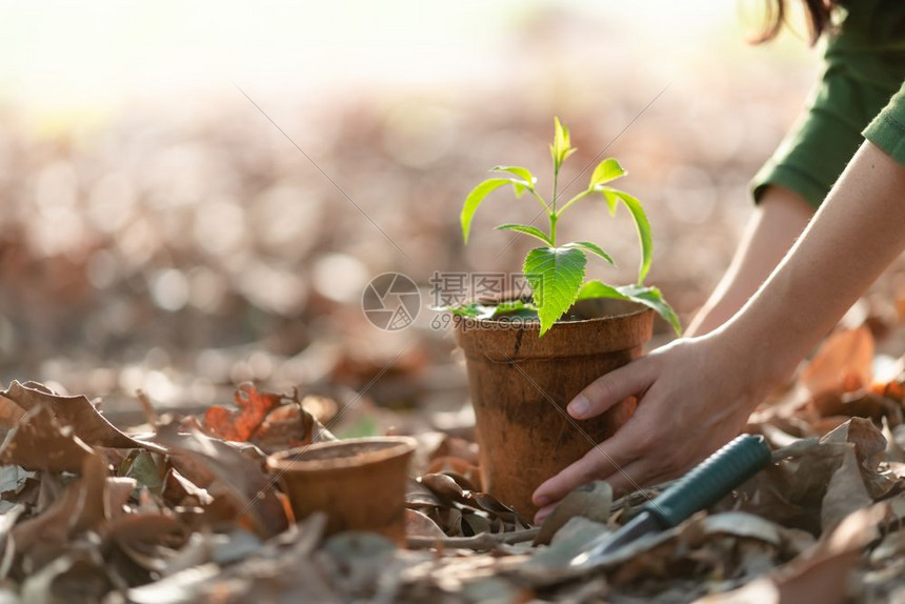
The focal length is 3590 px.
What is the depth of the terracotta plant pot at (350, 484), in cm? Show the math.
Edge pixels: (267, 463), (411, 463)
True span ≈ 8.5 cm
Span in the image = 411 - 267 = 144 px
Depth = focal length * true span / span in the image = 3590 * 8.5 / 144 = 211.9 cm
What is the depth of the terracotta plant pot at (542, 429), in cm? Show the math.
Edge pixels: (531, 321), (531, 520)
True span ≈ 12.4 cm
Span in the image = 520 - 321 = 199 px
Depth = focal length * true span / span in the image = 3590 * 12.4 / 199 = 223.7 cm
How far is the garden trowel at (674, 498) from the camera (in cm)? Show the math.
Edge pixels: (583, 565), (762, 435)
True span ≈ 13.2 cm
Span in the image = sqrt((762 - 583)^2 + (565 - 435)^2) = 221 px
Depth = focal length * true span / span in the image = 3590 * 13.2 / 221 = 214.4 cm
